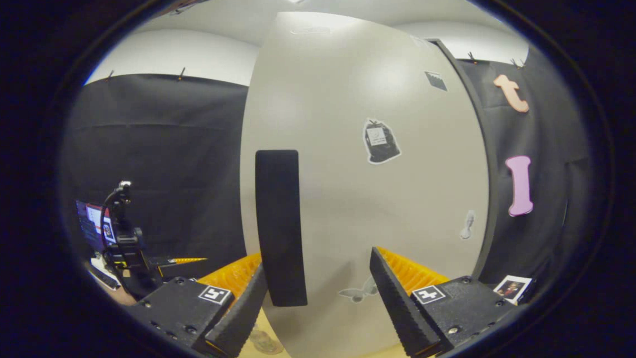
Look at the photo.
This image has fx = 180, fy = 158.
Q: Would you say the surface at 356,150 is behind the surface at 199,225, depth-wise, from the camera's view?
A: No.
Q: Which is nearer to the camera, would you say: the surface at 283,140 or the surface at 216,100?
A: The surface at 283,140 is nearer the lens.
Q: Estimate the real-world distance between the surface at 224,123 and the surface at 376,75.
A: Looks like 101.0 centimeters.
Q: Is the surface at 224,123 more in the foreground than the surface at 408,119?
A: No.
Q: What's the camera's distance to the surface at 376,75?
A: Approximately 21.3 centimeters.
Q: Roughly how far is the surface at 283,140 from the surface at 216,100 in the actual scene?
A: The distance is about 105.0 centimeters.
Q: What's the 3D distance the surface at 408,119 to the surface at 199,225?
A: That's roughly 101.7 centimeters.
